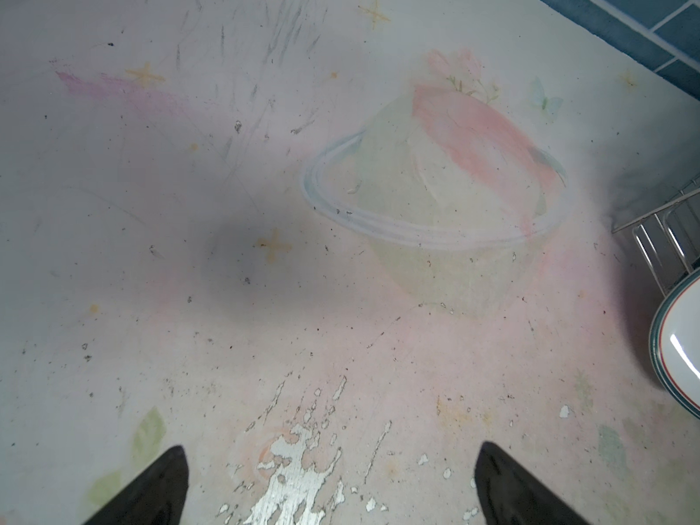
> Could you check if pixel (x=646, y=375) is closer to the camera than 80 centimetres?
Yep.
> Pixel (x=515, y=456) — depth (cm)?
24.2
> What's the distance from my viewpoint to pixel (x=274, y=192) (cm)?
21.5
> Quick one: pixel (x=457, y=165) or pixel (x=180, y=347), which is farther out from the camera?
pixel (x=457, y=165)
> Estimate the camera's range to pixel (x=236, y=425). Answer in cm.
17.7
